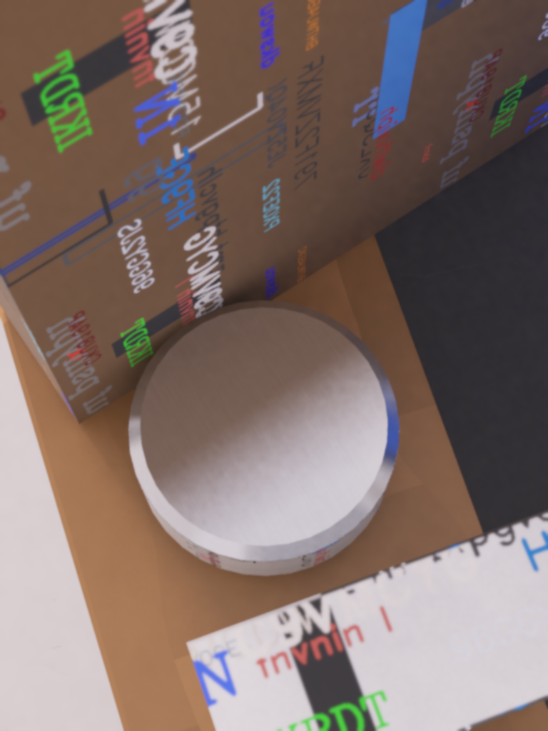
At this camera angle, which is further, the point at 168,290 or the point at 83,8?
the point at 168,290

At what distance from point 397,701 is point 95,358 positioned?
17.5 centimetres

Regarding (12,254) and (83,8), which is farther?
(12,254)

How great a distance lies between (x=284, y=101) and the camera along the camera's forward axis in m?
0.33

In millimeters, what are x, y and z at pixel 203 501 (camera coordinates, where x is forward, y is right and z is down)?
(394, -22, 41)

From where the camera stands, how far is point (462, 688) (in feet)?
0.84

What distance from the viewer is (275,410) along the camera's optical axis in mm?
403

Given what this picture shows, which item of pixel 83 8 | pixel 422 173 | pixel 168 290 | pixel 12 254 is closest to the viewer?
pixel 83 8

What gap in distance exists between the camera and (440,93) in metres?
0.39

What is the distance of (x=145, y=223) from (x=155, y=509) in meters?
0.10

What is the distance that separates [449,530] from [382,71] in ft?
0.52

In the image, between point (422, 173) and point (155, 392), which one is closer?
point (155, 392)

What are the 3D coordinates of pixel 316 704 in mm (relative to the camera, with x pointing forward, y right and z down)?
(256, 8, 67)

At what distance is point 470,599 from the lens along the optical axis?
26.2 cm

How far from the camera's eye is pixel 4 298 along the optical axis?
376 millimetres

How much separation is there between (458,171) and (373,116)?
95 millimetres

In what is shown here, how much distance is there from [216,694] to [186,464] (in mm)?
146

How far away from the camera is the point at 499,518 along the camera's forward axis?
1.401 ft

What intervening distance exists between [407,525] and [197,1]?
0.21 metres

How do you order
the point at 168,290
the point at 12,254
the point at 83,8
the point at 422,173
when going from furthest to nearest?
the point at 422,173, the point at 168,290, the point at 12,254, the point at 83,8

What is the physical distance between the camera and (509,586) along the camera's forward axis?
0.26 metres

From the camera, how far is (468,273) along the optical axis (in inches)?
17.91

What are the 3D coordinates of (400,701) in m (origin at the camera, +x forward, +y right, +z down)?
(0.256, 0.025, 0.066)
